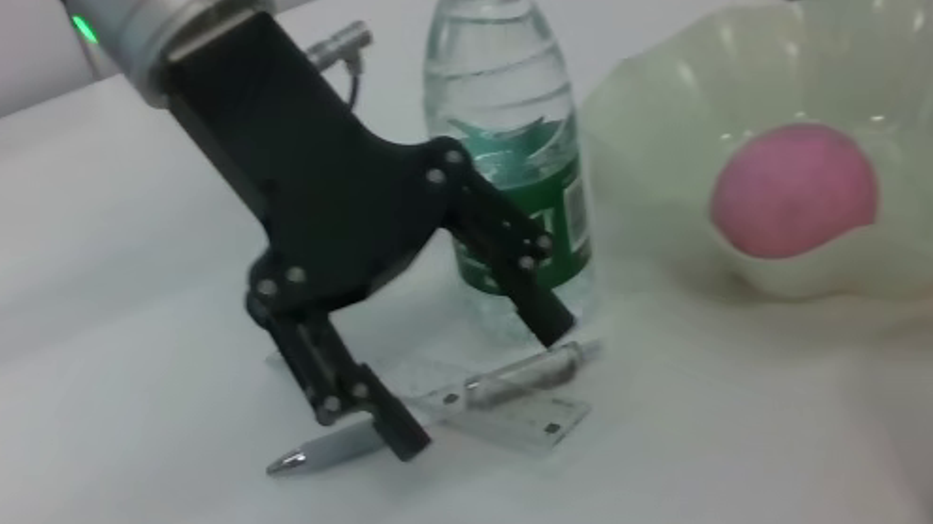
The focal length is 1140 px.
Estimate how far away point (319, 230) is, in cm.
35.5
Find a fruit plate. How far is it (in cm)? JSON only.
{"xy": [930, 36], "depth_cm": 54.3}
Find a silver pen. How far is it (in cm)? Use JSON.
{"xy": [317, 453], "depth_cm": 46.6}
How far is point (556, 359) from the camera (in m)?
0.481
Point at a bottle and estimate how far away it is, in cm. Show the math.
Position in the image: (506, 121)
Endpoints: (424, 113), (574, 98)
Size in pixels = √((574 - 424)² + (113 - 98)²) = 151 px
Actual size ≈ 6.0 cm
Depth = focal length × actual size / size in pixels = 1140 × 6.0 / 151 = 45.3 cm
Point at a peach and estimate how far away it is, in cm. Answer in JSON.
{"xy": [794, 191], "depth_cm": 46.4}
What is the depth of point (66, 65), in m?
0.832
